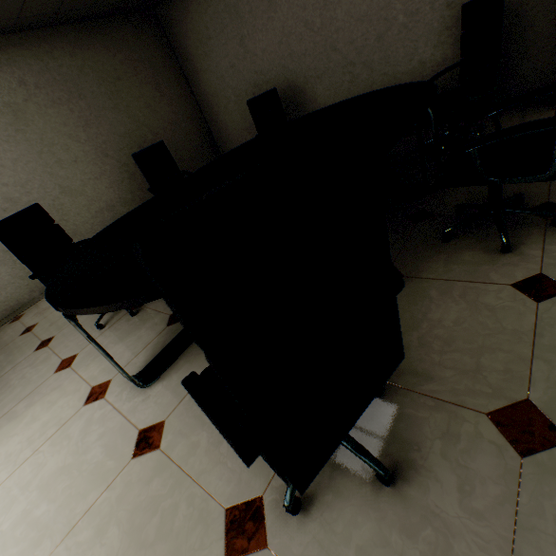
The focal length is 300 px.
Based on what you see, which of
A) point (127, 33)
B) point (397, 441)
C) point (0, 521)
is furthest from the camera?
point (127, 33)

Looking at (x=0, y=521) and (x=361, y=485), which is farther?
(x=0, y=521)

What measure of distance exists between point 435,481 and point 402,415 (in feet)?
0.81

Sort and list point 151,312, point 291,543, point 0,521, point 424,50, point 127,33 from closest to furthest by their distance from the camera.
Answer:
point 291,543
point 0,521
point 151,312
point 424,50
point 127,33

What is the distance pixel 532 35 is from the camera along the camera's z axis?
3.05 m

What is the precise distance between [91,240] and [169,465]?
6.53 feet

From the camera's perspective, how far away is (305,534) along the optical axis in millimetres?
1059

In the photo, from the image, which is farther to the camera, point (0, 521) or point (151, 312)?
point (151, 312)

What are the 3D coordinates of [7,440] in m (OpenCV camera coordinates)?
(-1.84, 1.10, 2.07)

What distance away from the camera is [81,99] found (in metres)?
4.51

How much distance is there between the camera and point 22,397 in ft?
8.00

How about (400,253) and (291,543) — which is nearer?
(291,543)

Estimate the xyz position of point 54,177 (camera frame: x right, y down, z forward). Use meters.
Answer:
(-3.26, -1.46, 4.36)

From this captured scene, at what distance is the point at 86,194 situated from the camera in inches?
184

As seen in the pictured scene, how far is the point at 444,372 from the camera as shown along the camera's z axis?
133 centimetres

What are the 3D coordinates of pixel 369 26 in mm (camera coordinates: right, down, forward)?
(1137, -3139, 3717)

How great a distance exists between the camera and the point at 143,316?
2.77 meters

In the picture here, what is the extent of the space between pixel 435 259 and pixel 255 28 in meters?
4.64

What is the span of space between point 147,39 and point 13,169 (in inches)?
125

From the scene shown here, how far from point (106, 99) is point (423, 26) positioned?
461cm

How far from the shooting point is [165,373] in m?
2.01

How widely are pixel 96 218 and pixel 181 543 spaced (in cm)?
486

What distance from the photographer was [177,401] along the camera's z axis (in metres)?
1.77
